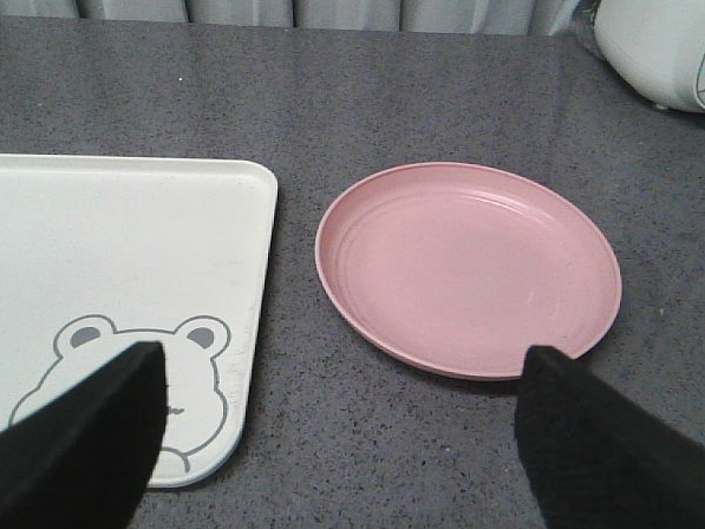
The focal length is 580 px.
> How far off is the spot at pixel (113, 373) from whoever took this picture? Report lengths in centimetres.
10.0 centimeters.
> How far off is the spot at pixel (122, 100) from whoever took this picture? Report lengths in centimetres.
57.0 centimeters.
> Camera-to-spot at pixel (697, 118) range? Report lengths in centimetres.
57.9 centimeters.
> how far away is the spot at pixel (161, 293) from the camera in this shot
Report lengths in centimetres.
38.8 centimeters.
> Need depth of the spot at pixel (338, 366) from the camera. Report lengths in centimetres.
35.8 centimeters.
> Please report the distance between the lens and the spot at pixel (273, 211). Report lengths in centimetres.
43.7 centimeters.
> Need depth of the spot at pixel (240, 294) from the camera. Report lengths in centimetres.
38.9 centimeters.
